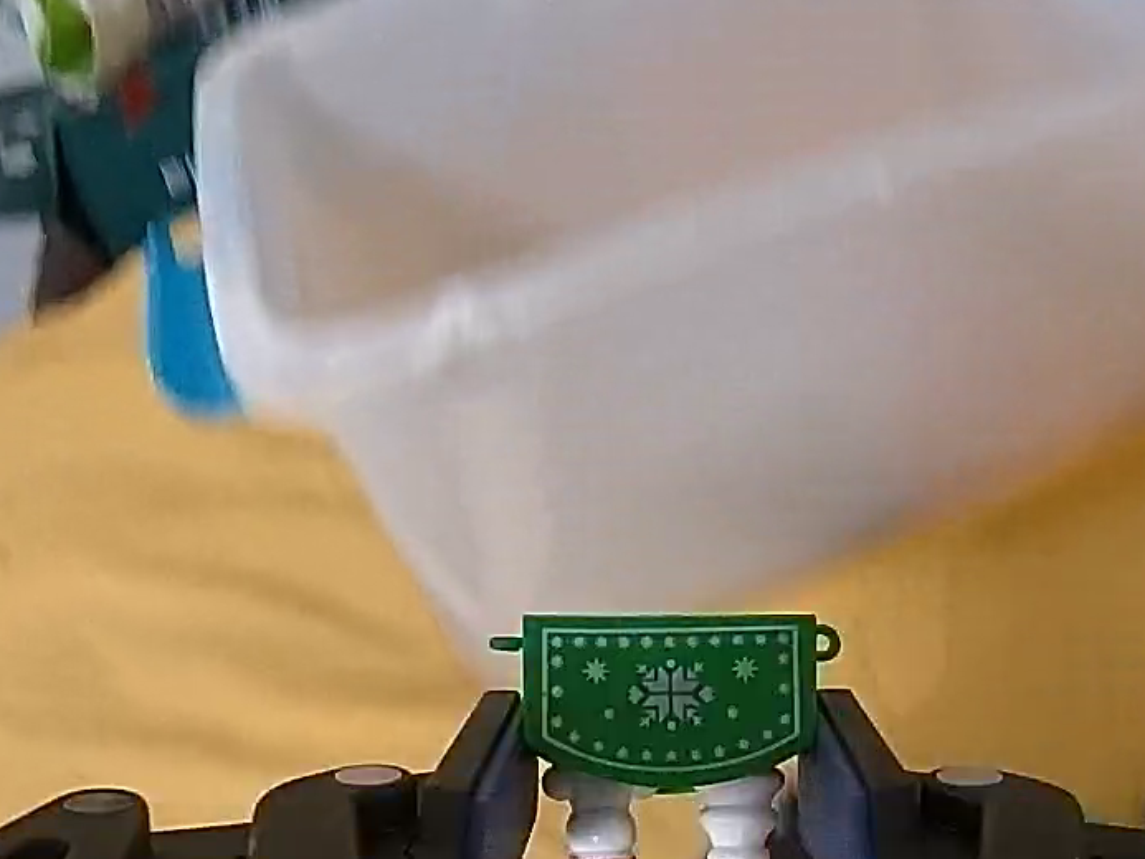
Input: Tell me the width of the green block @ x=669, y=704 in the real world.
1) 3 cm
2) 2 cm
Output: 2
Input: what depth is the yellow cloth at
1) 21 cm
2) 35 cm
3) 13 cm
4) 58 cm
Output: 2
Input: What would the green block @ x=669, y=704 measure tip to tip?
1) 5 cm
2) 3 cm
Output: 2
